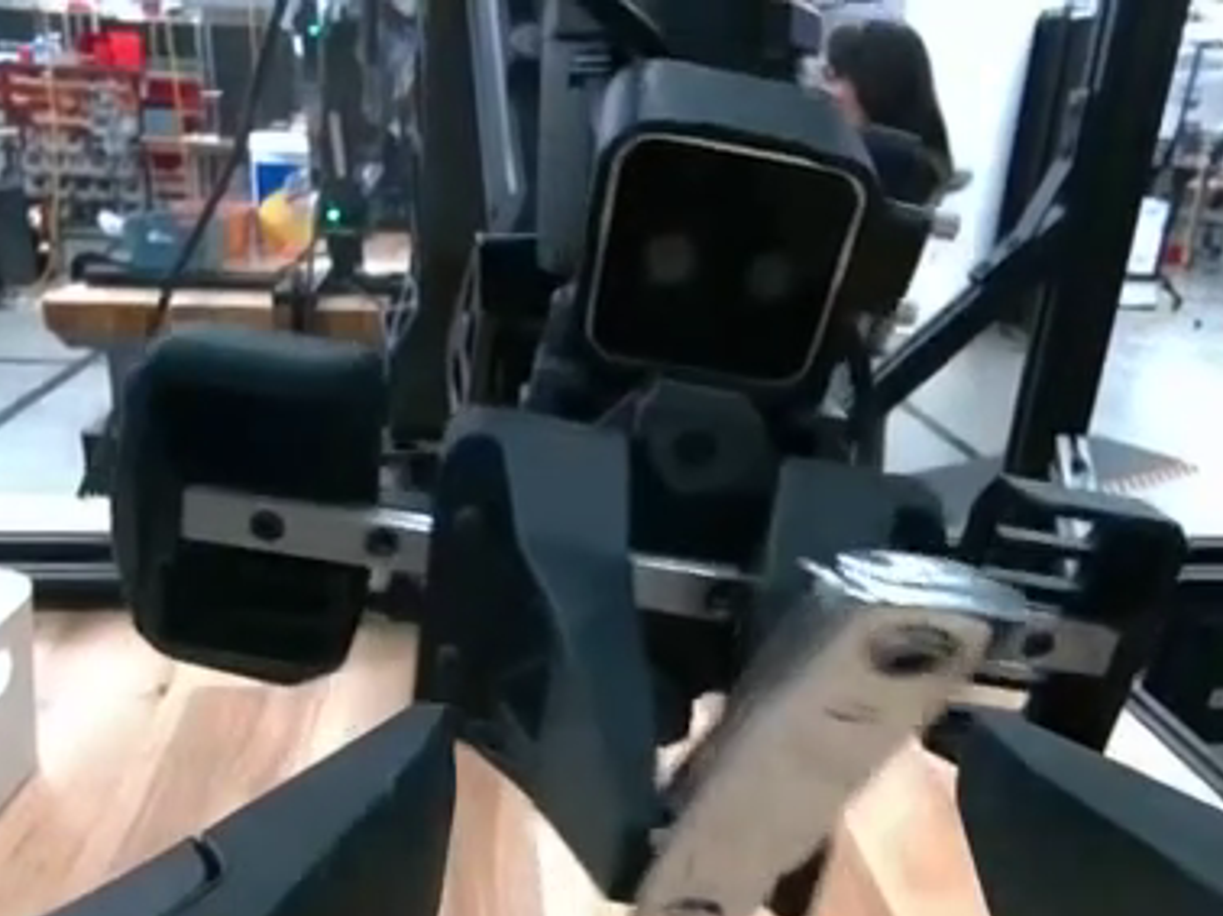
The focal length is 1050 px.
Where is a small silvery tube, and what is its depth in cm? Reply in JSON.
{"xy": [865, 661], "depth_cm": 9.7}
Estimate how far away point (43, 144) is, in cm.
369.9
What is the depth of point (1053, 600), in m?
0.197
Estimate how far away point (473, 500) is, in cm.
16.6
